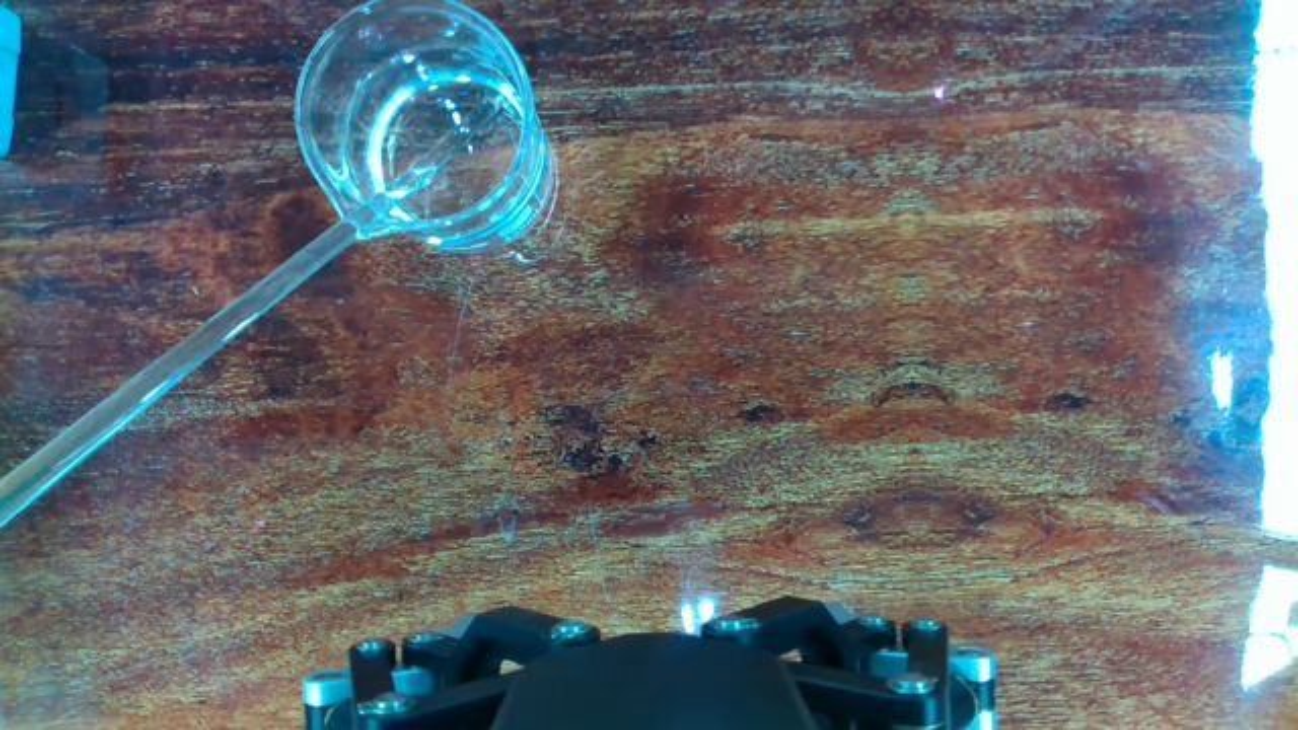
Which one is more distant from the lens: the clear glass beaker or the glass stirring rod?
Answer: the clear glass beaker
